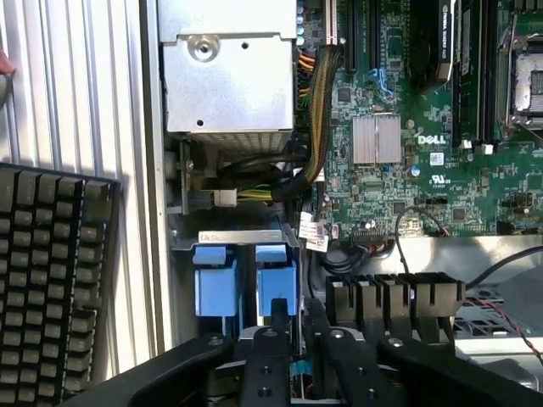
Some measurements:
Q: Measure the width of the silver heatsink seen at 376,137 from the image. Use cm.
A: approximately 4.4 centimetres
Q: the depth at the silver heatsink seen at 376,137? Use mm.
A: approximately 307 millimetres
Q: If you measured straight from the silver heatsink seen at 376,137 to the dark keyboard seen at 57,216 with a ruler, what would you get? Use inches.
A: approximately 11.9 inches
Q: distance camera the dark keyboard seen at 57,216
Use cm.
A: approximately 30.3 centimetres
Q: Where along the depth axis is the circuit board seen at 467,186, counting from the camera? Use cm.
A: approximately 31.9 centimetres
